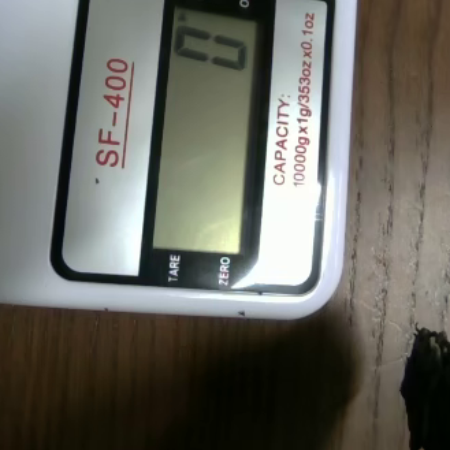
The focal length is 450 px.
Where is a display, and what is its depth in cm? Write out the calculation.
Location: (214, 54)
Opposite edges: (196, 250), (217, 14)
Size in pixels = sqrt((217 - 196)**2 + (250 - 14)**2) = 237 px
Physical size ~ 5.2 cm
Depth = focal length * physical size / size in pixels = 450 * 5.2 / 237 = 9.9 cm
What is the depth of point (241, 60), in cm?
9.8
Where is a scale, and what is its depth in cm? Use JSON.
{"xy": [55, 129], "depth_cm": 8.9}
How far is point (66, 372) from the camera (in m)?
0.106
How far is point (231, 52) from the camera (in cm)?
9.8
